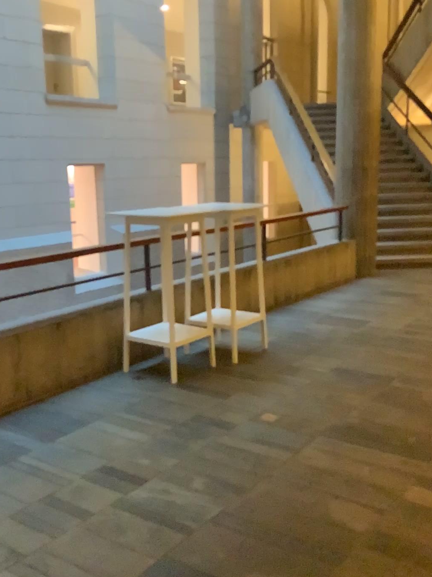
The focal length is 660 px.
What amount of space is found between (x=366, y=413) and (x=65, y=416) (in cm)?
182

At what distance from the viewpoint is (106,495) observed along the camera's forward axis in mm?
3065

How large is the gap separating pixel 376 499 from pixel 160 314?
222 centimetres

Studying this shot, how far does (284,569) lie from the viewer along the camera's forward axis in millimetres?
2516

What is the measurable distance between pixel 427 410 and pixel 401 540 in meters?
1.46

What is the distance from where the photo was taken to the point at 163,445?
11.8ft

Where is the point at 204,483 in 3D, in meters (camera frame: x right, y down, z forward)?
(-0.05, 0.93, 3.18)

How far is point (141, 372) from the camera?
4805 mm

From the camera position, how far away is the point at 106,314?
480 centimetres

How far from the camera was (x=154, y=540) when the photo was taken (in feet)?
8.89

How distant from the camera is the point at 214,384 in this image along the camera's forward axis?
453cm

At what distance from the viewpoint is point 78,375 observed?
465cm

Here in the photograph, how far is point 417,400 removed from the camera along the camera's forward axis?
4181 mm

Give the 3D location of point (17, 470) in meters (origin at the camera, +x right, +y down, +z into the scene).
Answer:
(-1.00, 0.92, 3.34)

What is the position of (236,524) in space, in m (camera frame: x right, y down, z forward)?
(0.09, 0.99, 2.82)
